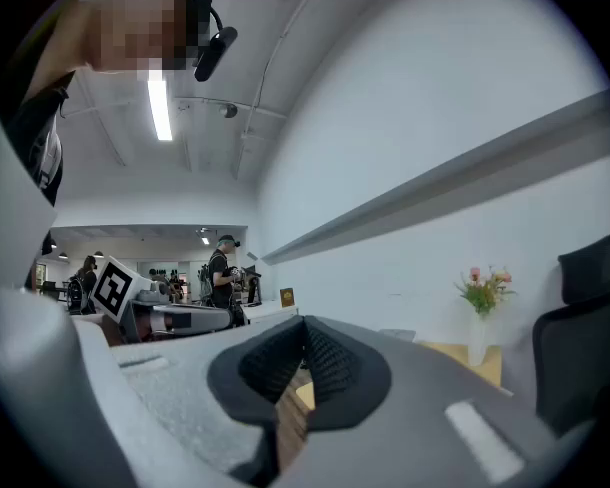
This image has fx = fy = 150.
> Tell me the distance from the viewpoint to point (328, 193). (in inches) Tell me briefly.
Close to 40.8 inches.
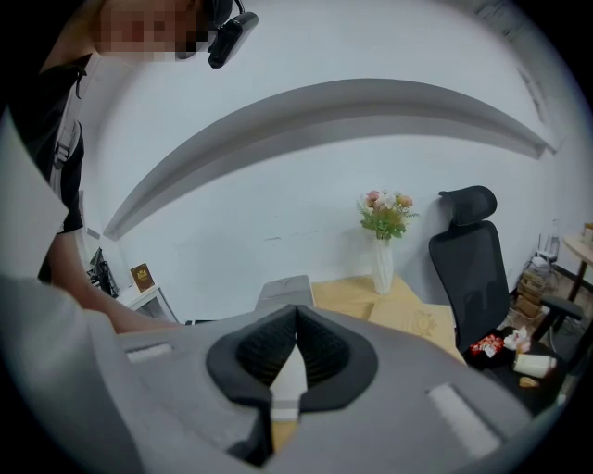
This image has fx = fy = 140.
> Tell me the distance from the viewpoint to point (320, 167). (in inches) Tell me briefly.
Close to 21.5 inches.
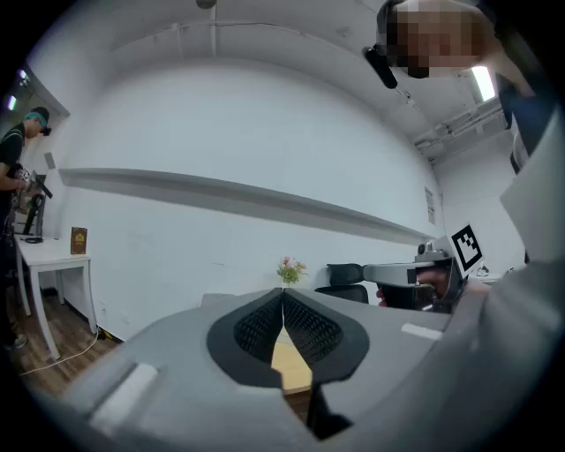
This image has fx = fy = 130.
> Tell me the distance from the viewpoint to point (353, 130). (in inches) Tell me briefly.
Close to 47.2 inches.
